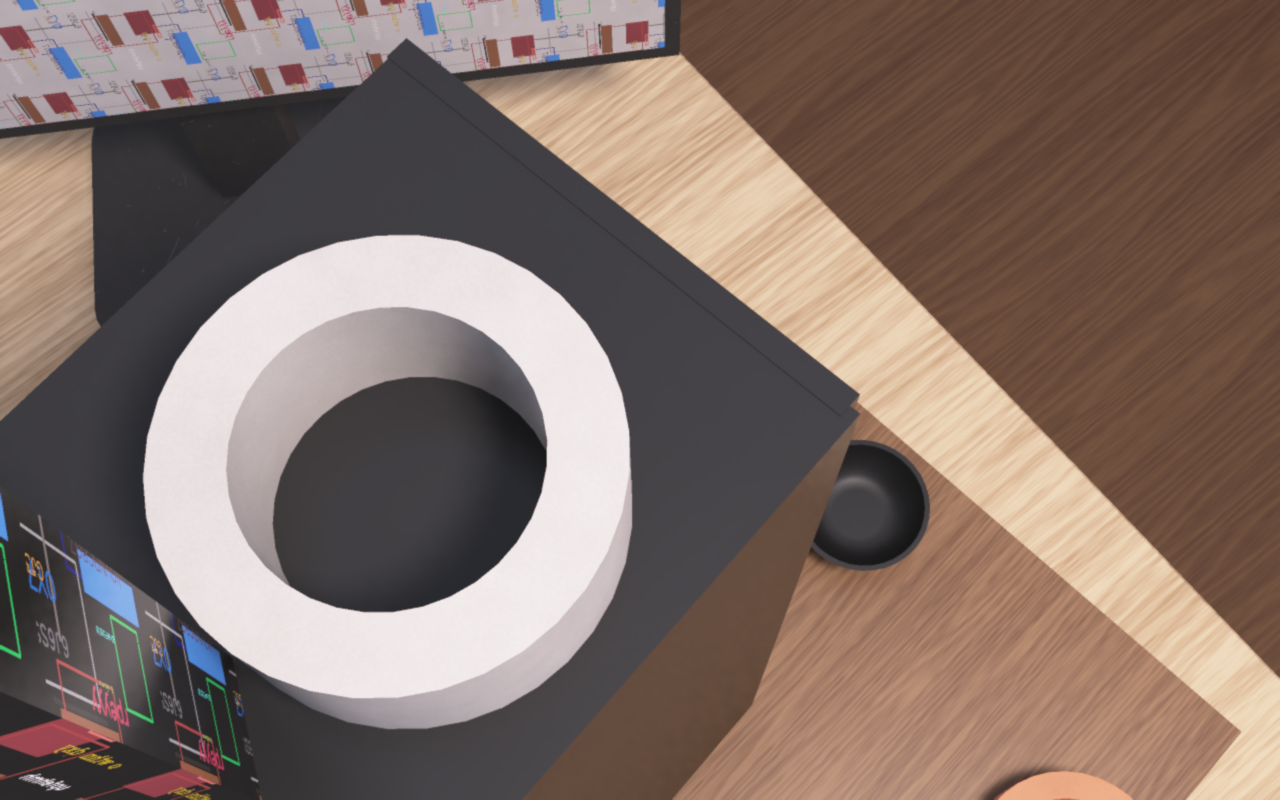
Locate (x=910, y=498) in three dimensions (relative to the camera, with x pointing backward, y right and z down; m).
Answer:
(-0.918, 0.159, 0.058)

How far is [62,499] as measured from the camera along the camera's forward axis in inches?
16.41

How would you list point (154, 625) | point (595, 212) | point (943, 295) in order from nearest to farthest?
point (154, 625), point (595, 212), point (943, 295)

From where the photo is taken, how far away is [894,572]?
0.917 metres

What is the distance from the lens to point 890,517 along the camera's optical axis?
92.4 cm

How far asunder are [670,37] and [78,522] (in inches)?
21.37

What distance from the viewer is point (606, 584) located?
38.5 cm

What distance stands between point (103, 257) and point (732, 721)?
486 millimetres

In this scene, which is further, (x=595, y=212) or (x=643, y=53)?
(x=643, y=53)

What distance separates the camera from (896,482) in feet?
3.033

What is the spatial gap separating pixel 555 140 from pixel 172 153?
0.807 ft

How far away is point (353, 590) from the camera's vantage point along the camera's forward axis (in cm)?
40.8

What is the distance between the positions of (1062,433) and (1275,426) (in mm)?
260

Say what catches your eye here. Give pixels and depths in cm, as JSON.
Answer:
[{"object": "bowl", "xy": [873, 509], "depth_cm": 92.6}]

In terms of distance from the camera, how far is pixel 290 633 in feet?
1.166

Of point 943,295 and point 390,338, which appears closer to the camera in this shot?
point 390,338

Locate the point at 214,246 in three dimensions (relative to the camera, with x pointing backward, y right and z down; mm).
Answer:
(-442, -120, -43)

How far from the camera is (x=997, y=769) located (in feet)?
2.879
